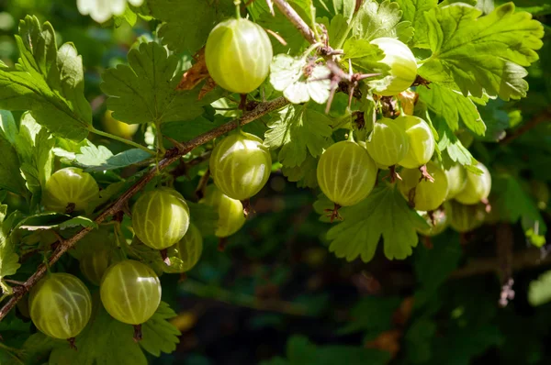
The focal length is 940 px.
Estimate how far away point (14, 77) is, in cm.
25.9
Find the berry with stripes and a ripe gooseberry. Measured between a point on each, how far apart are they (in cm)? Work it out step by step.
Berry with stripes: at (346, 174), depth: about 25.8 cm
Ripe gooseberry: at (238, 55), depth: about 23.3 cm
Difference in the image plane: about 4.1 cm
Depth difference = 25.8 - 23.3 = 2.5 cm
Total distance = sqrt(difference in the image plane^2 + depth difference^2) = sqrt(4.1^2 + 2.5^2) = 4.8 cm
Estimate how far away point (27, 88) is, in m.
0.261
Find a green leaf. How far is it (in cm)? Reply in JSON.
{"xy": [149, 88], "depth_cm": 26.5}
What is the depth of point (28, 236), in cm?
27.6
